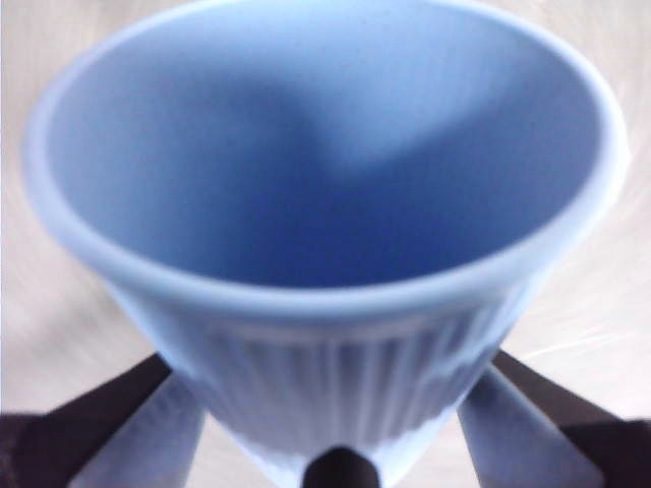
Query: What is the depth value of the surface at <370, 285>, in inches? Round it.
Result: About 5 inches
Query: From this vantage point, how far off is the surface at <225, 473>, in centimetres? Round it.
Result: About 21 centimetres
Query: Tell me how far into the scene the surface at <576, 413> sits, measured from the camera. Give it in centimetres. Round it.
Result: About 8 centimetres
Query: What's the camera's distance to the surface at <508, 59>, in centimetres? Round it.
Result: About 8 centimetres
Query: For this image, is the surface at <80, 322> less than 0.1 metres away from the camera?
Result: Nope
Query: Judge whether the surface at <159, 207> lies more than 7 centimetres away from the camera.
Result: Yep
